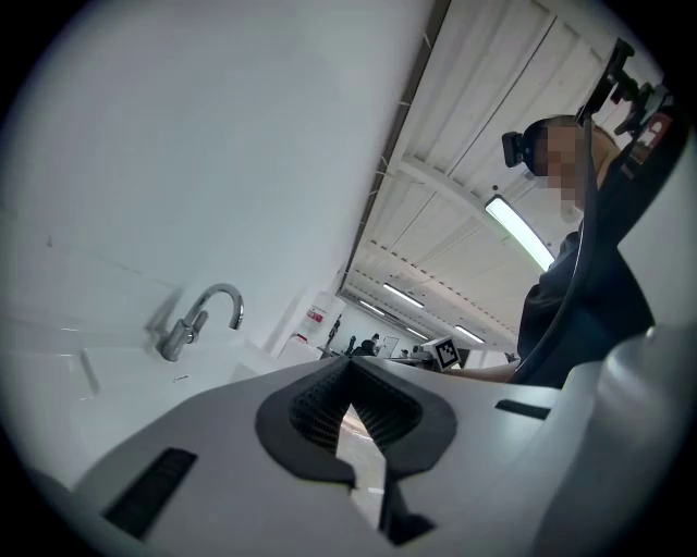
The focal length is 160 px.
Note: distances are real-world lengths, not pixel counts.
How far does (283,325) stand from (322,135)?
1.587m

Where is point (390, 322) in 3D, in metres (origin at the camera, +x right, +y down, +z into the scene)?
(1.644, 1.798, 6.397)

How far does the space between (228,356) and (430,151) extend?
2278 millimetres

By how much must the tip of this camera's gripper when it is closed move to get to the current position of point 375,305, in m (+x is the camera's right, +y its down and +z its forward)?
(0.989, 1.005, 6.188)

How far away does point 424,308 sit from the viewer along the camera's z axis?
5099mm

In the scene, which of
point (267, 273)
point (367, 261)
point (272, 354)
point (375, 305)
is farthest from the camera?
point (375, 305)

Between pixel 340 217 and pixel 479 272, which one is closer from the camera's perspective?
pixel 340 217

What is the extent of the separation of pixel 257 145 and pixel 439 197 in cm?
209.0

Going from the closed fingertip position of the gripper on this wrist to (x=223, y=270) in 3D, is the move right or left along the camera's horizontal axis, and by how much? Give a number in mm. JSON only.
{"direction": "left", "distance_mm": 414}

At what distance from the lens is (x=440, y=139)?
120.8 cm

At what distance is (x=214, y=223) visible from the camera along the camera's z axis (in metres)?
0.340

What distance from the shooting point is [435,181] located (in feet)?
4.749

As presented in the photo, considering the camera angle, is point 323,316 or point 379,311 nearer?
point 323,316

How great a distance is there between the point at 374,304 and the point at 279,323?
5189 millimetres

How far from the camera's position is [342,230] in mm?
1832

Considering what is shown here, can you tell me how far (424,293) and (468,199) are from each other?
120.74 inches

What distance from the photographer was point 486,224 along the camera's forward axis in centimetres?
149.4

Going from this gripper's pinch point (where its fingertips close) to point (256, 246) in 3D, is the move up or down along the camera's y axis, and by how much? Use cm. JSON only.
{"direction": "up", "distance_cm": 17.3}

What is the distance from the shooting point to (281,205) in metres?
0.576

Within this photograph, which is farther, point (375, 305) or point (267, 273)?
point (375, 305)

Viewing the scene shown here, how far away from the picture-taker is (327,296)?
1374 millimetres

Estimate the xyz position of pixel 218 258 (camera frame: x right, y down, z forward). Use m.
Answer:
(-0.388, -0.058, 0.412)

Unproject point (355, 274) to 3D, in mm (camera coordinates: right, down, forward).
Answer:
(201, -108, 5414)

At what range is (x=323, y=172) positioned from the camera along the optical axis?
72.4 centimetres

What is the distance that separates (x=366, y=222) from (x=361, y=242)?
62.2 centimetres

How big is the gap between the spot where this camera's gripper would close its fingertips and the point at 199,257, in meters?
0.476

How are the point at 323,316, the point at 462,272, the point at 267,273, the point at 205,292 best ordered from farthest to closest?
the point at 462,272
the point at 323,316
the point at 267,273
the point at 205,292
